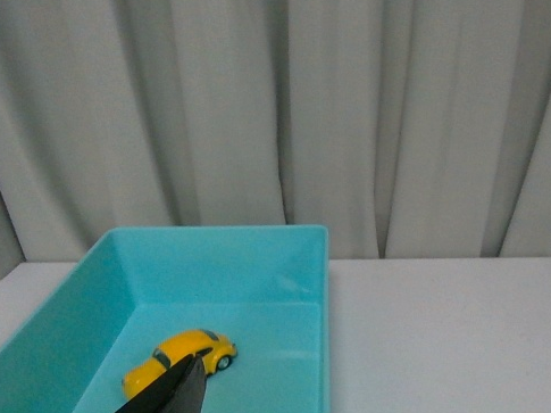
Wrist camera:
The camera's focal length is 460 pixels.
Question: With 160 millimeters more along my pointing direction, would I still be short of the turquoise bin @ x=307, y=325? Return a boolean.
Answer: true

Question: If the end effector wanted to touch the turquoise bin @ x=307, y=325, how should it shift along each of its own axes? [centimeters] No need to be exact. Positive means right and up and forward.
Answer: -4, -24, 32

